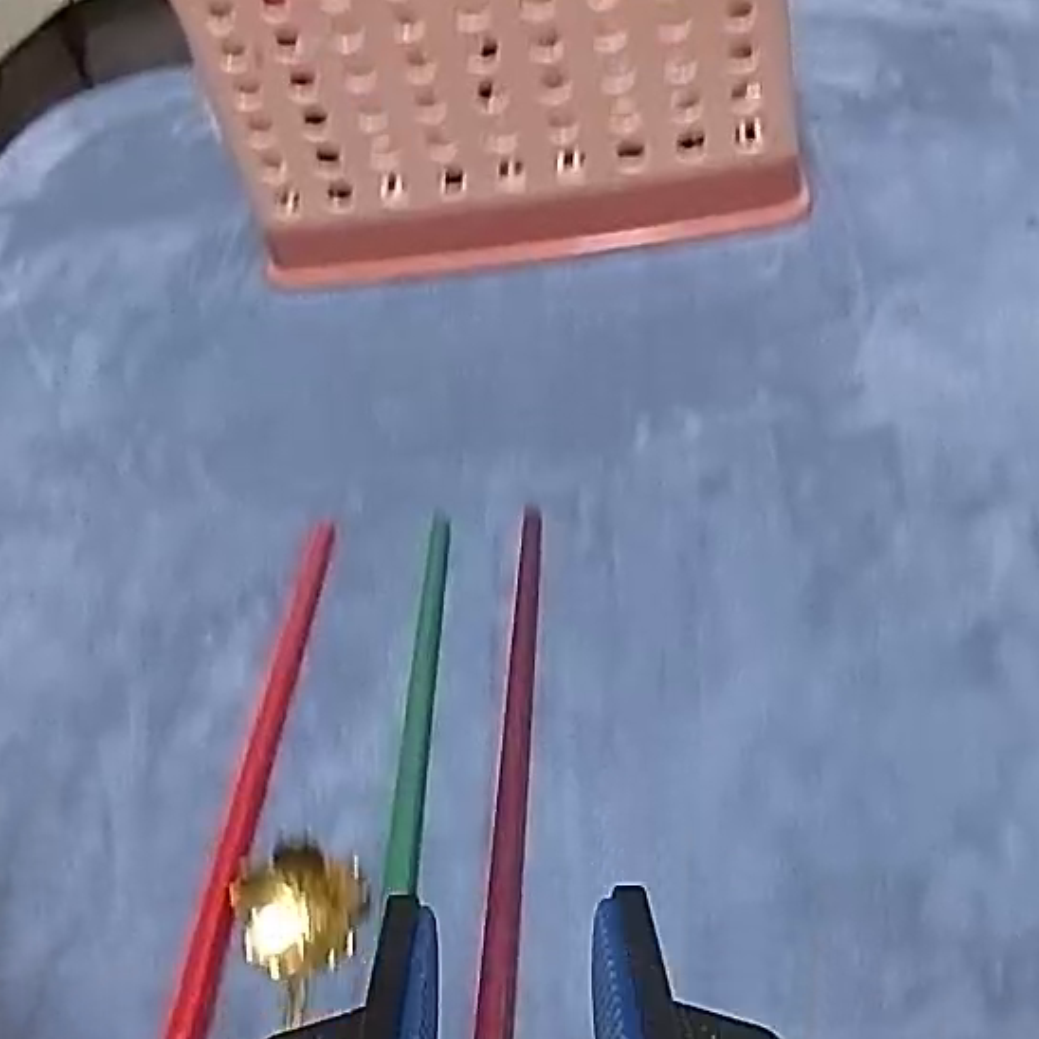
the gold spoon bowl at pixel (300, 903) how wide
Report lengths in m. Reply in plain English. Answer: The gold spoon bowl at pixel (300, 903) has a width of 0.03 m.
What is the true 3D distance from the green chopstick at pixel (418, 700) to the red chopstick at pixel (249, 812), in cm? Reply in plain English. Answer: The red chopstick at pixel (249, 812) lies at a distance from the green chopstick at pixel (418, 700) of about 5 cm.
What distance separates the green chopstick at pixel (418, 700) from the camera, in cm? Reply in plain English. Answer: Along the camera's viewing axis, the green chopstick at pixel (418, 700) is 27 cm out.
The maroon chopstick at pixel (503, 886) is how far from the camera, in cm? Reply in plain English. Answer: The distance between the lens and the maroon chopstick at pixel (503, 886) is 23 cm.
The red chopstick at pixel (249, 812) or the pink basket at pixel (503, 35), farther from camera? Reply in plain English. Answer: Comparing the red chopstick at pixel (249, 812) with the pink basket at pixel (503, 35), the object at greater depth is the pink basket.
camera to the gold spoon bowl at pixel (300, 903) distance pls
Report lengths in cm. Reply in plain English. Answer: The gold spoon bowl at pixel (300, 903) lies at roughly 23 cm from the camera.
